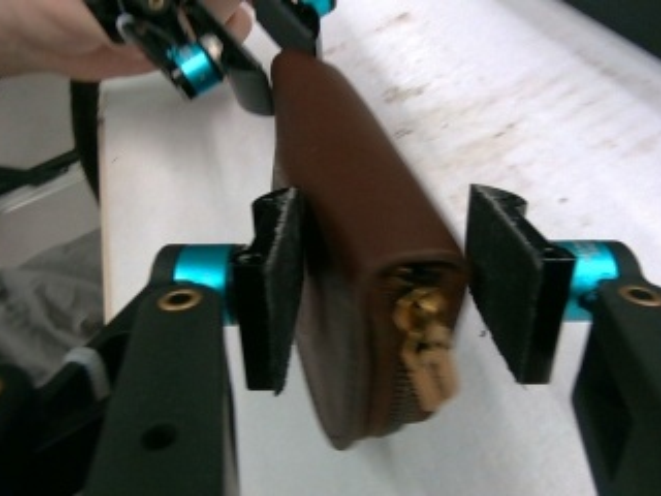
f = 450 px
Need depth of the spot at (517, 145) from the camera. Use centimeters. roughly 19.8 cm
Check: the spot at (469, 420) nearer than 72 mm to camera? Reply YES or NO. NO
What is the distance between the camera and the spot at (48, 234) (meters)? roughly 1.421 m
